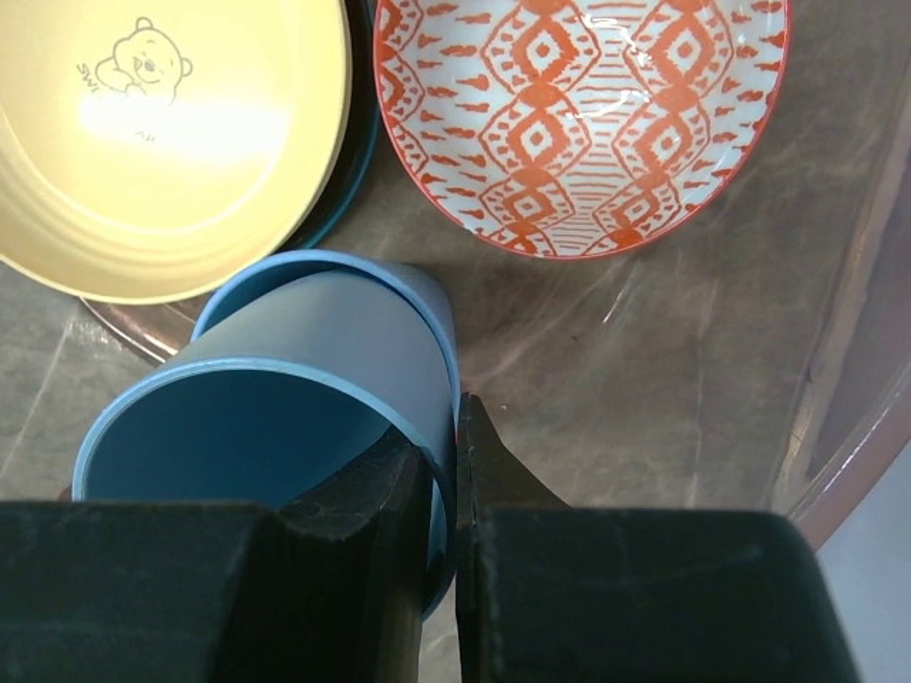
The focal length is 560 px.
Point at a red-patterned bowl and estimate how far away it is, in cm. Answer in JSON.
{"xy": [567, 128], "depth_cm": 20.9}
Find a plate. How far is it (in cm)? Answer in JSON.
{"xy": [172, 131], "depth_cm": 24.7}
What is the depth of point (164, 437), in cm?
13.1
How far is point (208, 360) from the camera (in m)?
0.100
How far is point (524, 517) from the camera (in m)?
0.035
